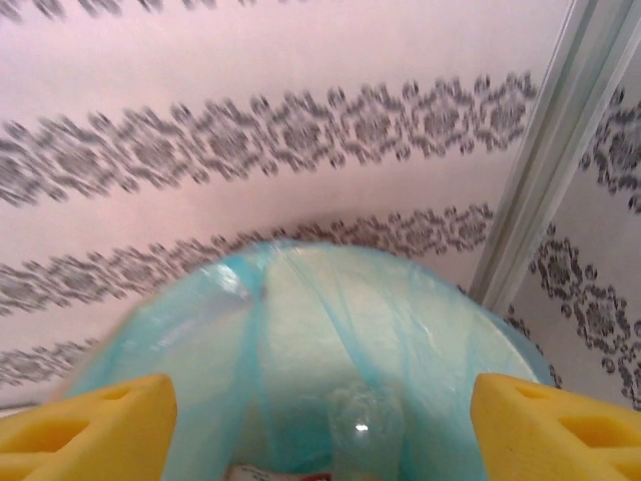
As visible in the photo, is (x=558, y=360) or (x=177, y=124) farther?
(x=558, y=360)

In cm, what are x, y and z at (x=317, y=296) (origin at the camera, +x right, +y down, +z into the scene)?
(-0.2, 3.9, 29.8)

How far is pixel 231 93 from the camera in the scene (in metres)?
0.29

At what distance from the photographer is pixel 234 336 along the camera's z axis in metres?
0.30

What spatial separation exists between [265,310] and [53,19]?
0.23m

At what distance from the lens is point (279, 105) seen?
305 mm

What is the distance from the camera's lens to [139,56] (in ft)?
0.87

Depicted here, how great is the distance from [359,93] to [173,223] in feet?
0.67

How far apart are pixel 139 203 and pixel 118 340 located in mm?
157

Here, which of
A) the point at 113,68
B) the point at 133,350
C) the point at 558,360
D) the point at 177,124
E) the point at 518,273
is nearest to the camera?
the point at 133,350

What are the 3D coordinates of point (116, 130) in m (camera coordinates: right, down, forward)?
(-0.156, -0.087, 0.298)

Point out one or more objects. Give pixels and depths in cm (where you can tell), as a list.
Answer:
- teal liner [300, 301]: 30.0 cm
- clear bottle [366, 431]

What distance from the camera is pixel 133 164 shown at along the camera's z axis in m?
0.32

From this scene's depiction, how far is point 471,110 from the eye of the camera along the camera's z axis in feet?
1.09

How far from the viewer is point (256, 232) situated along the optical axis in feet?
1.28

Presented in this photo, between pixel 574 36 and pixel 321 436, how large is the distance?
0.40m

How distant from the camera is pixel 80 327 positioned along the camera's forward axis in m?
0.44

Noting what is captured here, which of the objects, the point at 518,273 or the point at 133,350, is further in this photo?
the point at 518,273
